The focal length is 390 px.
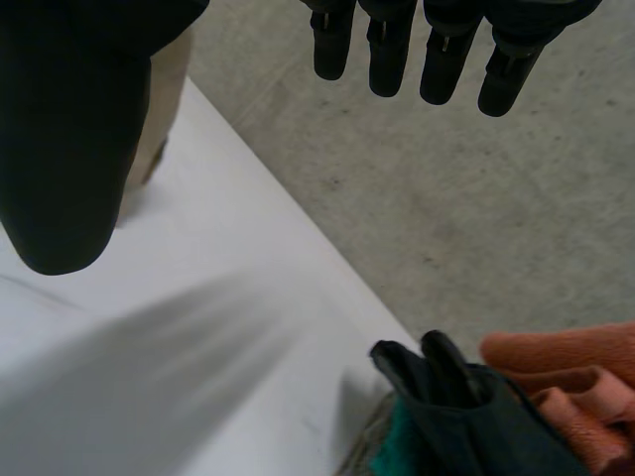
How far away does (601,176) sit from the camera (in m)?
0.56

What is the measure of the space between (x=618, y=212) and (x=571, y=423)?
473mm

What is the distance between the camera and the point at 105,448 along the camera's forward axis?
184 millimetres

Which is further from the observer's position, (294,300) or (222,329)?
(294,300)

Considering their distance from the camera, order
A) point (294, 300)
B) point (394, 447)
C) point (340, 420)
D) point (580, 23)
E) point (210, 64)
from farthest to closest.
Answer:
point (210, 64) > point (580, 23) > point (294, 300) > point (340, 420) > point (394, 447)

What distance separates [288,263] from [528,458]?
0.33 m

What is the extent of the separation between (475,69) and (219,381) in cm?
56.9

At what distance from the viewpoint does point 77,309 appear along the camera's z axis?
223 millimetres

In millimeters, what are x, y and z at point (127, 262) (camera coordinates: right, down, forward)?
(-133, 20, 278)

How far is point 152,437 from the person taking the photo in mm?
204

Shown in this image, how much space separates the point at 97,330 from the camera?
0.22 meters

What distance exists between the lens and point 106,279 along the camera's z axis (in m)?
0.25

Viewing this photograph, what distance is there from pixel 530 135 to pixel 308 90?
1.181ft

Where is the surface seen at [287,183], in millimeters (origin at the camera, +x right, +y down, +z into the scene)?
(-48, -91, 704)

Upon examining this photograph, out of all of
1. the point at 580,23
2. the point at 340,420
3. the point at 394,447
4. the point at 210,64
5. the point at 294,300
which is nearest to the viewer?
the point at 394,447

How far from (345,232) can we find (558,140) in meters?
0.35

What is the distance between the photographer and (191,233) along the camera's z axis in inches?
14.42

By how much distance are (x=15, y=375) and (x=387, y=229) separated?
21.77 inches

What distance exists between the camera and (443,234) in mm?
633

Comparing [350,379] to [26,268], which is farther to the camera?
[350,379]

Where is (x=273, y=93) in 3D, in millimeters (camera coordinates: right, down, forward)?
(-72, -250, 692)

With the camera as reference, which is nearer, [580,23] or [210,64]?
[580,23]

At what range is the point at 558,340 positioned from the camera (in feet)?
0.87
